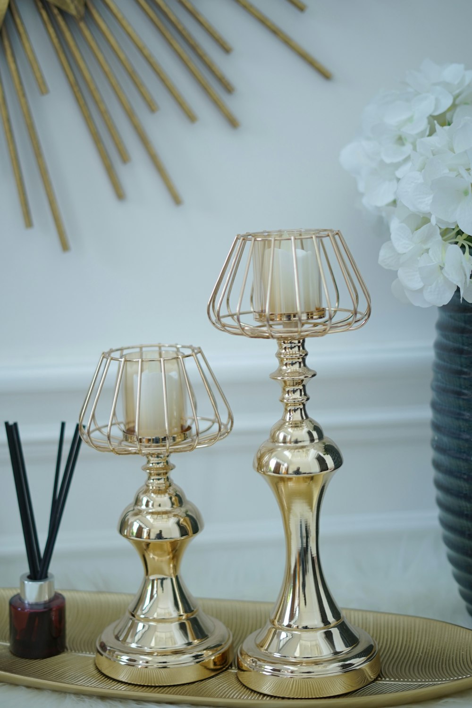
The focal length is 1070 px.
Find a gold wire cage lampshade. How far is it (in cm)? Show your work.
Position in the image: (289, 287)
Opposite edges: (214, 290), (364, 282)
Apparent size = sqrt((364 - 214)^2 + (290 - 282)^2) = 150 px
Physical size ≈ 12.6 cm
Depth = focal length * physical size / apparent size = 1070 * 12.6 / 150 = 89.9 cm
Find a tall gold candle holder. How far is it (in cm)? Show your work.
Position in the image: (296, 452)
Opposite edges: (286, 233), (310, 696)
Apparent size = sqrt((310 - 286)^2 + (696 - 233)^2) = 464 px
Physical size ≈ 39.2 cm
Depth = focal length * physical size / apparent size = 1070 * 39.2 / 464 = 90.4 cm
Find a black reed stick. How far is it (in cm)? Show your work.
Position in the image: (26, 498)
Opposite edges: (39, 578), (63, 423)
Apparent size = sqrt((63 - 39)^2 + (578 - 423)^2) = 157 px
Physical size ≈ 14.4 cm
Depth = focal length * physical size / apparent size = 1070 * 14.4 / 157 = 98.1 cm
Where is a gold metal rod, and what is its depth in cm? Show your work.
Position in the image: (128, 110)
Opposite edges: (80, 22), (179, 203)
Apparent size = sqrt((179 - 80)^2 + (203 - 22)^2) = 206 px
Physical size ≈ 21.3 cm
Depth = focal length * physical size / apparent size = 1070 * 21.3 / 206 = 110.6 cm
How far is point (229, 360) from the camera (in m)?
1.154
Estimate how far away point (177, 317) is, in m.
1.156
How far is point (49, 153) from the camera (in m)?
1.123
